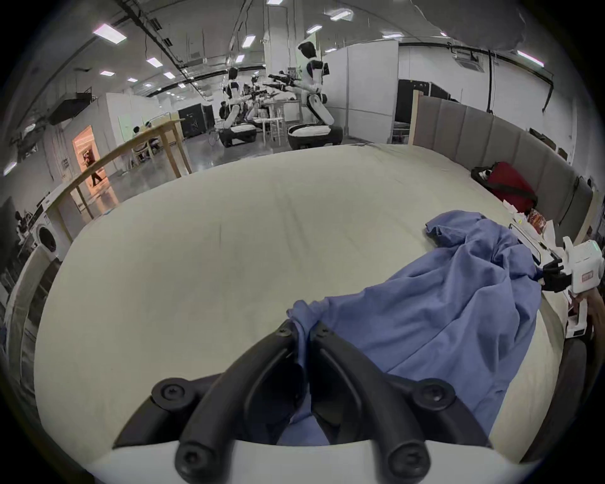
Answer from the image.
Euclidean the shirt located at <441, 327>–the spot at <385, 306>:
7 cm
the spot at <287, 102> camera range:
266 cm
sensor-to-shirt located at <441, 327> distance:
14 cm
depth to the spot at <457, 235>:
23 cm
